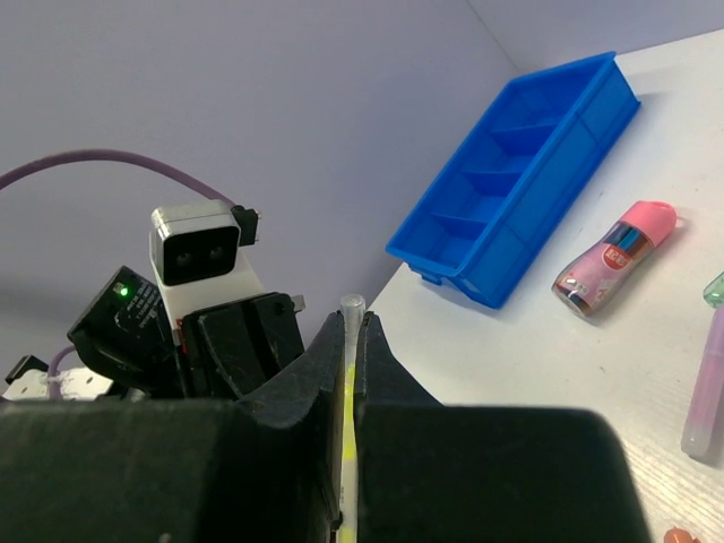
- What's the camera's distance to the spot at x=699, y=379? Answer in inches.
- 12.7 inches.
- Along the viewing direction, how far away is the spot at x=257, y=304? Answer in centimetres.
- 25.0 centimetres.
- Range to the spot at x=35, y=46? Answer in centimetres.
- 57.7 centimetres.
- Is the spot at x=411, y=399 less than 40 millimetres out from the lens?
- No.
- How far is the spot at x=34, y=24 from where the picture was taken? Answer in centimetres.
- 57.2 centimetres.
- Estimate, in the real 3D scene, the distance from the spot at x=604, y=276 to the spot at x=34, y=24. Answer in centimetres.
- 75.1 centimetres.
